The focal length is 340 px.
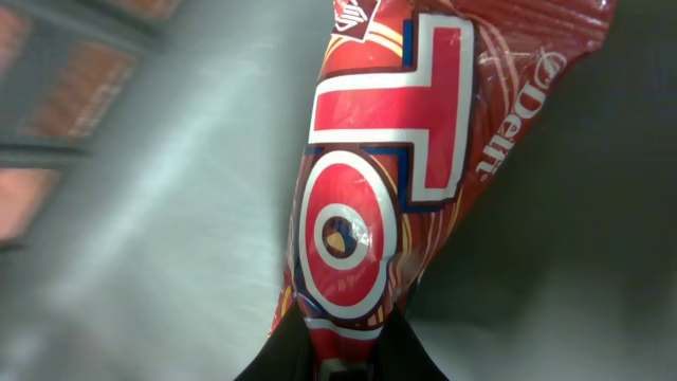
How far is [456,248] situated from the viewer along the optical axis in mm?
99

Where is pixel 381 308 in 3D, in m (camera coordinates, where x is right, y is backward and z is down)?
(0.008, -0.065, 0.022)

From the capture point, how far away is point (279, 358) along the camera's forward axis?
6.0cm

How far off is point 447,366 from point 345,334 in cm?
5.3

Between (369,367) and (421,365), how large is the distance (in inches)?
0.63

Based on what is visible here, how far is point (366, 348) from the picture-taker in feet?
0.224

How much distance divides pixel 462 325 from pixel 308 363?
2.12 inches

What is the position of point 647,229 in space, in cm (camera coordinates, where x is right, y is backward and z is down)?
(8.0, -8.8, 1.0)

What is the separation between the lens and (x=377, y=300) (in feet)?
0.212

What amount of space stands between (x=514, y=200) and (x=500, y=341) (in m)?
0.041

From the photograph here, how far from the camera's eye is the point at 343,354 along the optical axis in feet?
0.225

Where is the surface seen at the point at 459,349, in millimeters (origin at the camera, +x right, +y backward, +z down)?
(35, -102, 48)

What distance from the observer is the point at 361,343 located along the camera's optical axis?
2.67 inches

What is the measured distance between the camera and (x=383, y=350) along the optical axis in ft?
0.209

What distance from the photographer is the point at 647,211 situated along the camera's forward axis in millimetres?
88

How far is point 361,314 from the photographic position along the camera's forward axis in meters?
0.066
